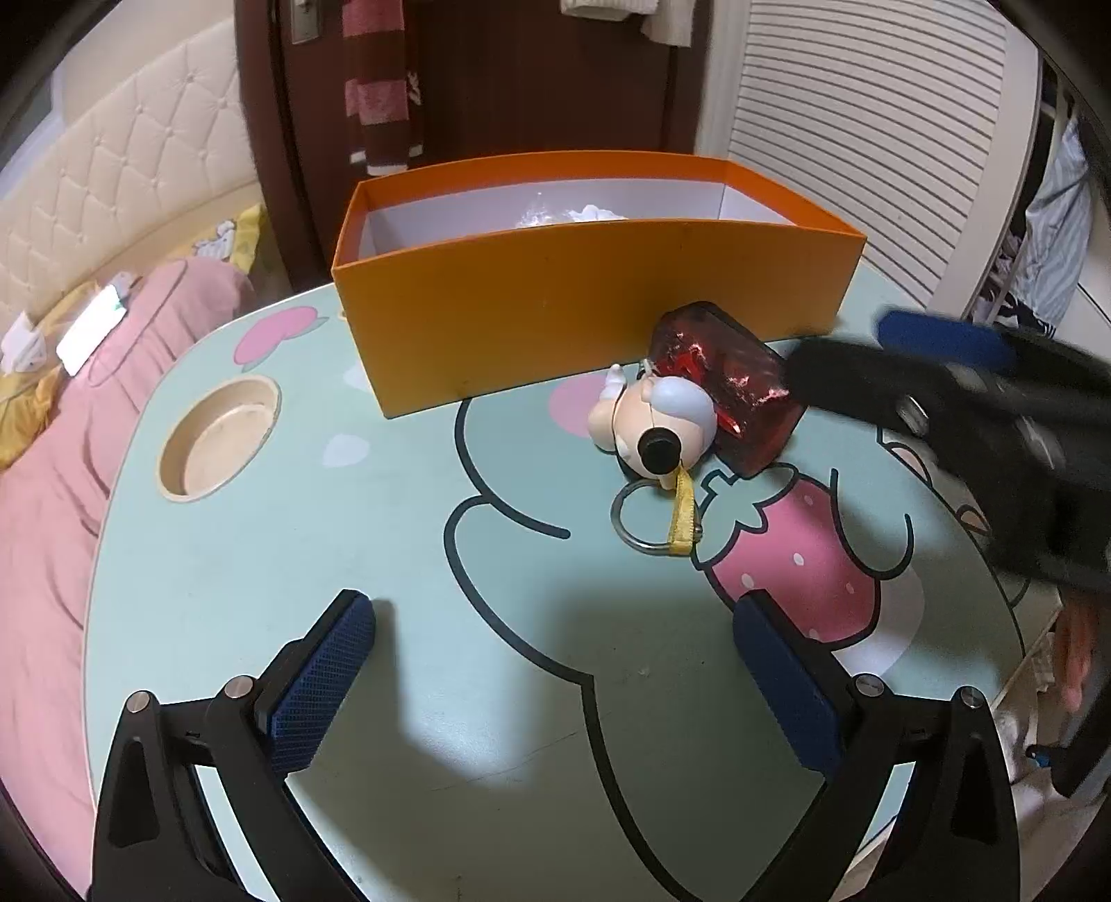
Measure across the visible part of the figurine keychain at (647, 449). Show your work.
True span ≈ 5.2 cm
Edges: (633, 548), (659, 376)
Apparent span = √((659 − 633)² + (548 − 376)²) = 174 px
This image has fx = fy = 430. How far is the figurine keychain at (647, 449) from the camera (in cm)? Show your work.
Depth = focal length × true span ÷ apparent span = 430 × 5.2 ÷ 174 = 12.9 cm
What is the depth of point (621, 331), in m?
0.161
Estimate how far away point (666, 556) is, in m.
0.124
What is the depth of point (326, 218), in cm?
57.1
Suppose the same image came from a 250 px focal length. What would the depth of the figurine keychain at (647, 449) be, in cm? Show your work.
Depth = focal length × true span ÷ apparent span = 250 × 5.2 ÷ 174 = 7.5 cm
